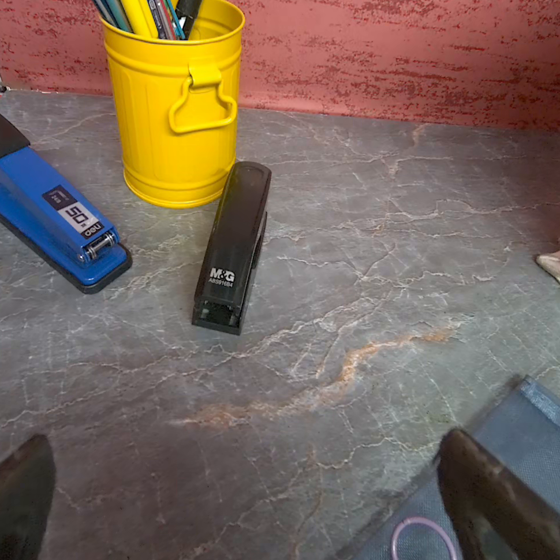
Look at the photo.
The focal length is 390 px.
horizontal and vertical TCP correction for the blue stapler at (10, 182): Left: 0.141 m, then up: 0.008 m
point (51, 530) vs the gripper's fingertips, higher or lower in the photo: Lower
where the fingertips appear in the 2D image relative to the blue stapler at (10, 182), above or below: Below
